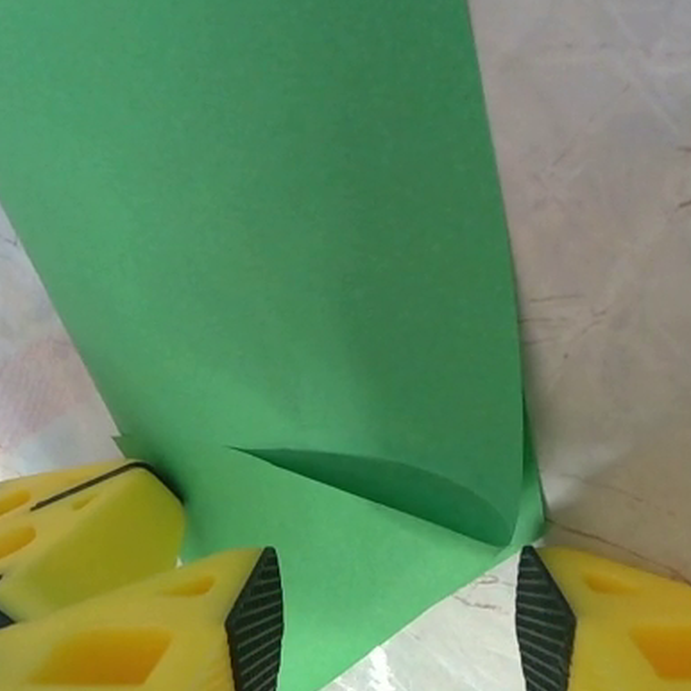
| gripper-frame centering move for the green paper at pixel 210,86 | 2 cm left and 6 cm up |
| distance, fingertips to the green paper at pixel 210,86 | 7 cm |
